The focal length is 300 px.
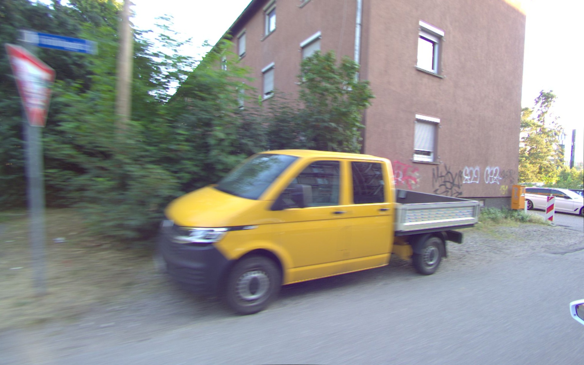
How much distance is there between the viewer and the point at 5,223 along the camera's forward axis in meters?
7.01

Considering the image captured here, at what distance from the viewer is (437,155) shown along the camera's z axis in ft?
33.2

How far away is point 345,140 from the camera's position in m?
7.59

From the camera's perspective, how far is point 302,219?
12.1 ft

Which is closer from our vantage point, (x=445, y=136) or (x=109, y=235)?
(x=109, y=235)

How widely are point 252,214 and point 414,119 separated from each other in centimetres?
783

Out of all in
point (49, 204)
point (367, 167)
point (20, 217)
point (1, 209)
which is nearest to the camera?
point (367, 167)

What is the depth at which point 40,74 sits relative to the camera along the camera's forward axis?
356cm

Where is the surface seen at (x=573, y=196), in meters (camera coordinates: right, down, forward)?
(16.00, 0.62, 17.18)

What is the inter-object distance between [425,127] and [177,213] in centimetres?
882

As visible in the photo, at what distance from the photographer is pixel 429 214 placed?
5.02 metres

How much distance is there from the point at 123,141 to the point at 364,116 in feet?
19.2

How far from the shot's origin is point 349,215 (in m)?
4.12

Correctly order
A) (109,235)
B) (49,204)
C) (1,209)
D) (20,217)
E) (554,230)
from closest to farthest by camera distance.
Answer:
(109,235)
(20,217)
(1,209)
(49,204)
(554,230)

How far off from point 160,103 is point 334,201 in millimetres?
4630

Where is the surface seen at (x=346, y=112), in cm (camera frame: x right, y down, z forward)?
(120, -157, 683)

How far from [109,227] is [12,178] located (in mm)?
6801

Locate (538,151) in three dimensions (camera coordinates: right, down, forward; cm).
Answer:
(3925, -507, 4813)

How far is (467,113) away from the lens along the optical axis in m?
11.0

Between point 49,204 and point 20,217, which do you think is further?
point 49,204

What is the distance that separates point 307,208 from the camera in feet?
12.3

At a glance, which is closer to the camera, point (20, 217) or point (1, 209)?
point (20, 217)

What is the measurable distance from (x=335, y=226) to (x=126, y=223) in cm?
277
